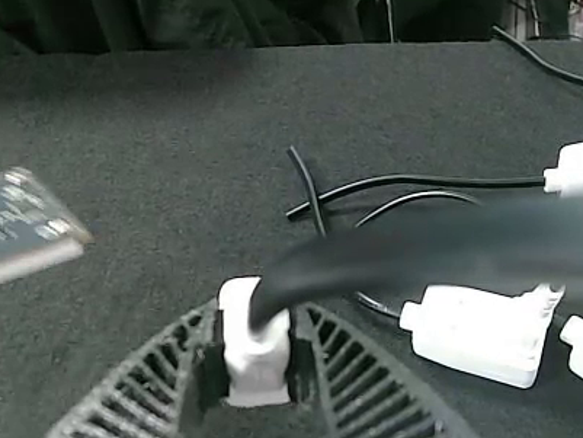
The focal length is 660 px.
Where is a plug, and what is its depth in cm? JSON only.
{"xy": [249, 351], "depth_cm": 11.6}
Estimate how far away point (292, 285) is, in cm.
8.6
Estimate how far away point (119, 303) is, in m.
0.316
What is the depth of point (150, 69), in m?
0.452
